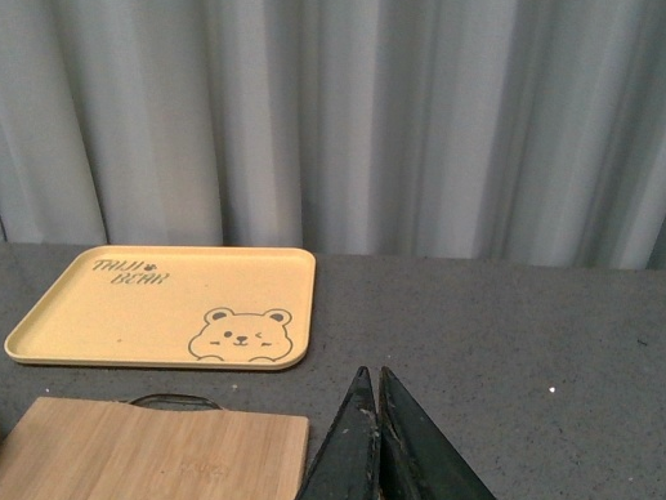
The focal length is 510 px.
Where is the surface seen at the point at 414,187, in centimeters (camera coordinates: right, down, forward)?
(10.9, -8.4, 69.7)

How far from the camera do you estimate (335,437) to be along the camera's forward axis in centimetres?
7.7

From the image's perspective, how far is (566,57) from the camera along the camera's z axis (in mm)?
601

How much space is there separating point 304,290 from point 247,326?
0.094 metres

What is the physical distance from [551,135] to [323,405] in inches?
17.17

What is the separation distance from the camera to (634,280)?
65.2 centimetres

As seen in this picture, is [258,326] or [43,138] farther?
[43,138]

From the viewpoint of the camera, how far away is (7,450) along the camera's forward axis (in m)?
0.387

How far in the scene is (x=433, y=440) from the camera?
0.077 m

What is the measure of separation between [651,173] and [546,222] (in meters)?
0.129

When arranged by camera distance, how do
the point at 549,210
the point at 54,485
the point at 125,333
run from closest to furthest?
the point at 54,485 < the point at 125,333 < the point at 549,210

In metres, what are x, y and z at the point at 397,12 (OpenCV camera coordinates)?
(0.071, -0.264, 0.577)

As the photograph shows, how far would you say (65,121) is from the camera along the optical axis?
63.0 cm

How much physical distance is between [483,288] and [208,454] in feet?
1.285

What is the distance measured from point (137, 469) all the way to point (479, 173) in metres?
0.500

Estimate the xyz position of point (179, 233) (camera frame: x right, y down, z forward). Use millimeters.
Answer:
(-207, -22, 687)

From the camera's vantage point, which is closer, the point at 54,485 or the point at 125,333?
the point at 54,485

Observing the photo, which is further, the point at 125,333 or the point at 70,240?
the point at 70,240

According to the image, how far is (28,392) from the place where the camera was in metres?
0.463

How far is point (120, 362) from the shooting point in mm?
488

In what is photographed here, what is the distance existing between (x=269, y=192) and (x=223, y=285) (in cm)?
13.6

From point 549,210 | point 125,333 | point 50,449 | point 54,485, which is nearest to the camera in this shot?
point 54,485

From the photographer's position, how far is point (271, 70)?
594mm
